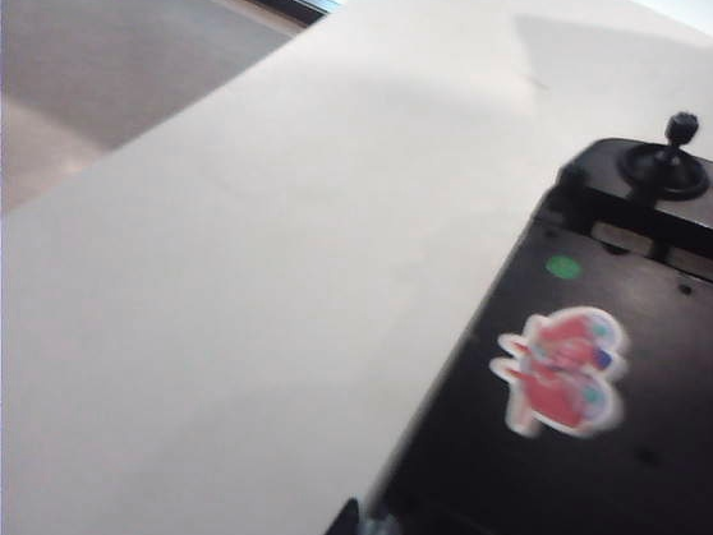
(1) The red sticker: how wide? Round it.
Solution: Approximately 4 cm.
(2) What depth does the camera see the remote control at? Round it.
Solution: Looks like 15 cm.
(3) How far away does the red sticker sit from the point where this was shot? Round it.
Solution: It's roughly 16 cm from the lens.
